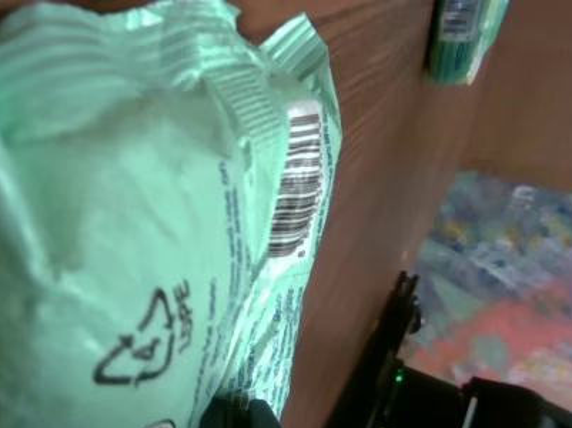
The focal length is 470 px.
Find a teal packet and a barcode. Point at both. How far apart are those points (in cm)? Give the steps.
Teal packet: at (465, 20), depth ≈ 22.8 cm
Barcode: at (301, 179), depth ≈ 8.4 cm
Gap across the image ≈ 14.7 cm
Depth gap = 22.8 - 8.4 = 14.4 cm
Total distance = √(gap across the image² + depth gap²) = √(14.7² + 14.4²) = 20.6 cm
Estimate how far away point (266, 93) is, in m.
0.074
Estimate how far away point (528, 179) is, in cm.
77.2
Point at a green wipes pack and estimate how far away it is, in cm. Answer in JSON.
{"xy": [130, 149], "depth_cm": 5.0}
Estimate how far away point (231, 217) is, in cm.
6.6
